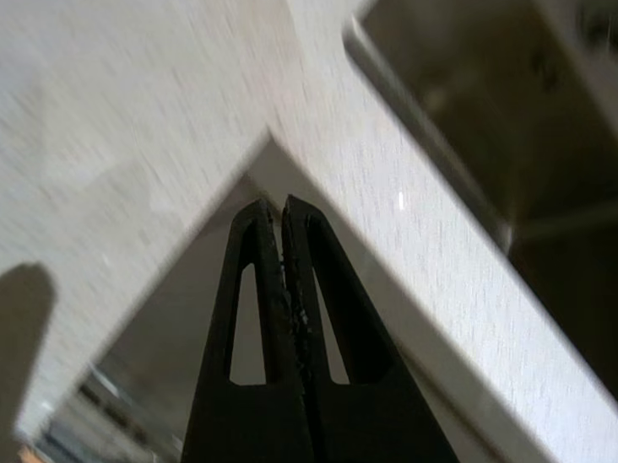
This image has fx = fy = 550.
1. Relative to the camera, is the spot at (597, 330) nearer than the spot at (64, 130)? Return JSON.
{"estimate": false}
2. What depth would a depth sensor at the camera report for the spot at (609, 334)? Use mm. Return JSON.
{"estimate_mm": 723}
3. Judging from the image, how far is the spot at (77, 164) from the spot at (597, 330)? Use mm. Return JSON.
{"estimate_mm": 708}
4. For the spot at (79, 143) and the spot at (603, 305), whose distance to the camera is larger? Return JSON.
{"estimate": "spot at (603, 305)"}
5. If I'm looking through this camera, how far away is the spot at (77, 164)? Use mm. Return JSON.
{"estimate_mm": 220}
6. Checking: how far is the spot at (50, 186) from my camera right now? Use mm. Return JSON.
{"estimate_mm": 211}
